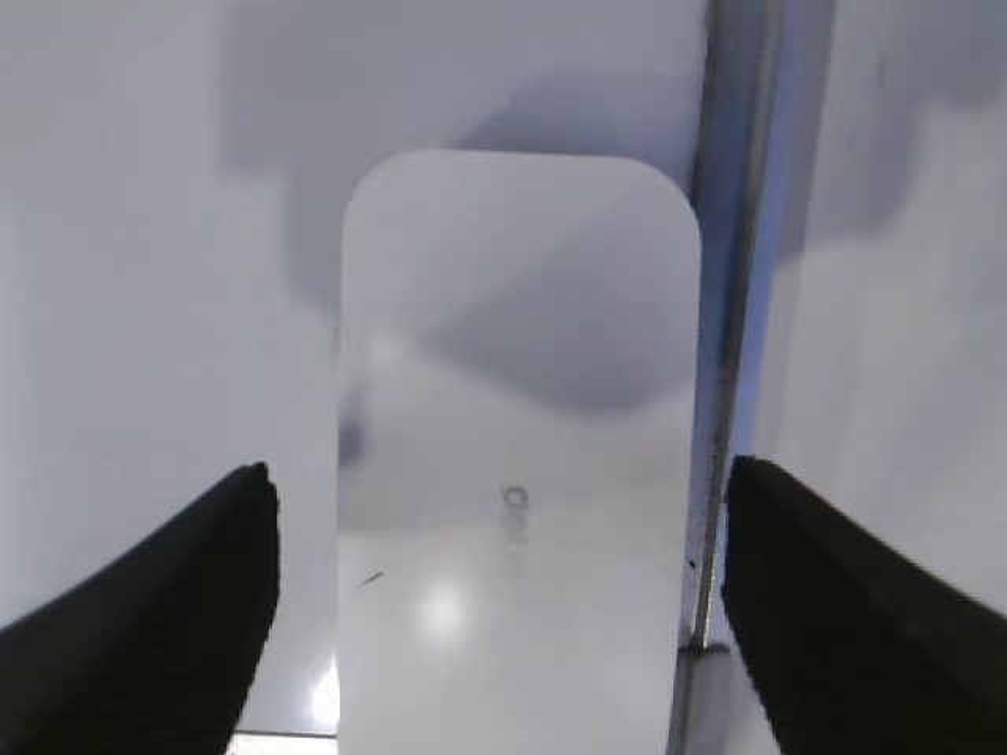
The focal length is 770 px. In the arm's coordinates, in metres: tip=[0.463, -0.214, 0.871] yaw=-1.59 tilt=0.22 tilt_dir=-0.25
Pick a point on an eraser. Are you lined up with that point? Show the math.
Eraser: pixel (520, 471)
Spot straight below the gripper: (493, 474)
Error right in the image ≈ 0.005 m
Error up in the image ≈ 0.000 m
Image right, in the arm's axes = (cos(yaw), sin(yaw)) = (cos(-1.59), sin(-1.59)) = (-0.019, -1.000)
Image up, in the arm's axes = (-sin(yaw), cos(yaw)) = (1.000, -0.019)
Move = error right · image right + error up · image up = 0.005 · (-0.019, -1.000) + 0.000 · (1.000, -0.019) = (0.000, -0.005) m
Target = tip + move = (0.463, -0.214) + (0.000, -0.005) = (0.463, -0.219) m
Distance to move = √(0.000² + (-0.005)²) = 0.005 m
Lined up (within 0.02 m)? 0.005 < 0.02, so yes
